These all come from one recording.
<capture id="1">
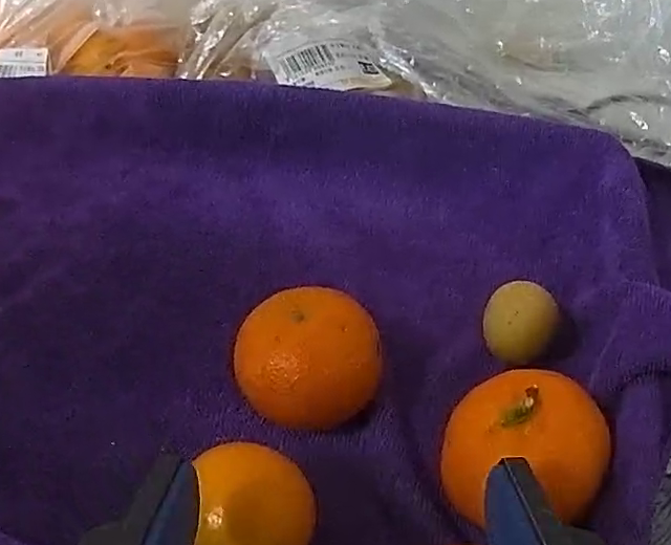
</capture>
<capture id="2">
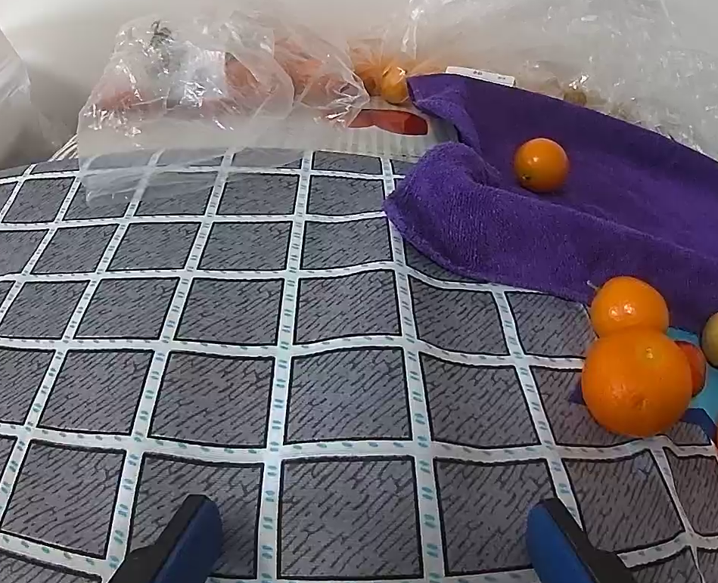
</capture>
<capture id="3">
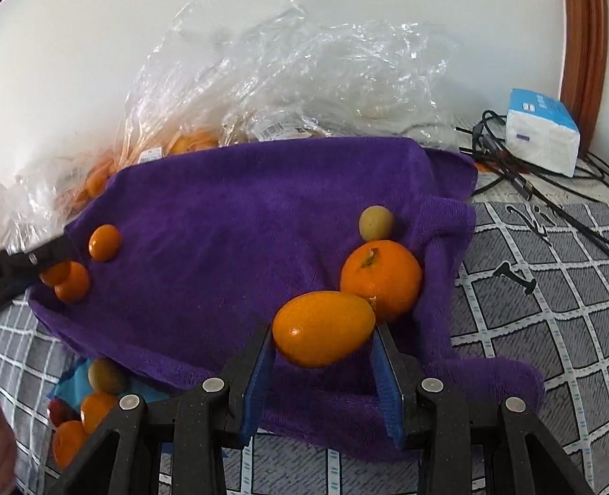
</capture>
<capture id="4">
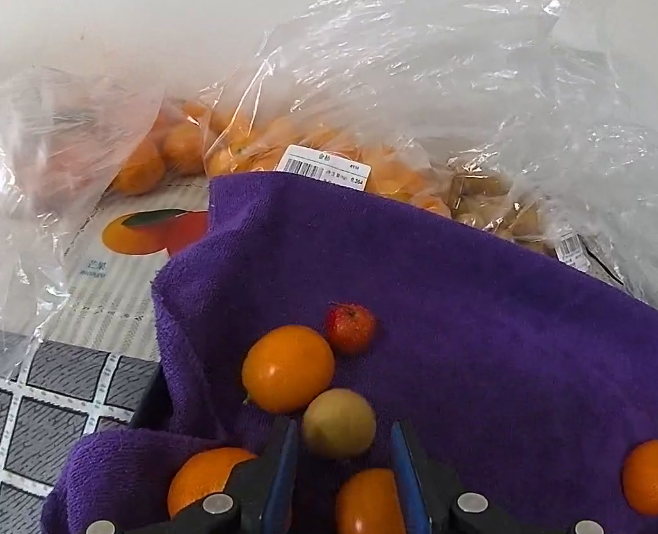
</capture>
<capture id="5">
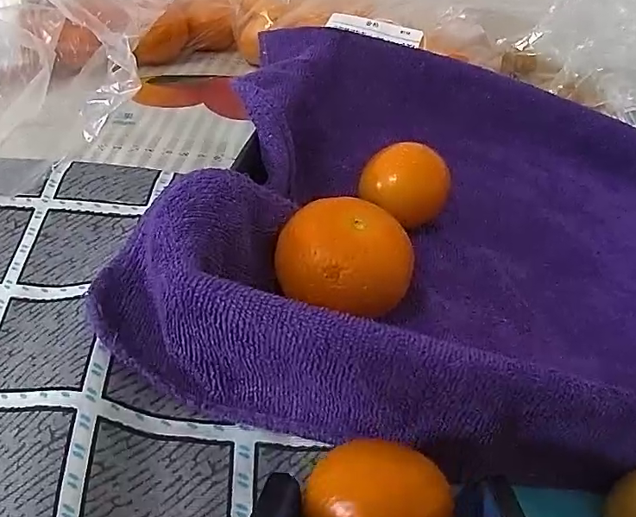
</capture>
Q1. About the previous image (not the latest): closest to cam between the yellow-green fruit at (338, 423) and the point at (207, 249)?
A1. yellow-green fruit at (338, 423)

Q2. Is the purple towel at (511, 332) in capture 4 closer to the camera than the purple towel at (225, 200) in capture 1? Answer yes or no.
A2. yes

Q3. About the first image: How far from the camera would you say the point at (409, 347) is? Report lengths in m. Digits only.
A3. 0.197

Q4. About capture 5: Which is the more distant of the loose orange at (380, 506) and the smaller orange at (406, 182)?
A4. smaller orange

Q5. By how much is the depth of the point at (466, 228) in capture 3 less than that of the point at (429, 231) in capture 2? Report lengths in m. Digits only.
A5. 0.061

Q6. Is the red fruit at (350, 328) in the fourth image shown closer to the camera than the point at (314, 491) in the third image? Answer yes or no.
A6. no

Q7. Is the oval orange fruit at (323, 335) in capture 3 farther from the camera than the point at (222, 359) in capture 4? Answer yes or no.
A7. no

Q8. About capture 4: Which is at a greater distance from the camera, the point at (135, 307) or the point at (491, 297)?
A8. point at (491, 297)

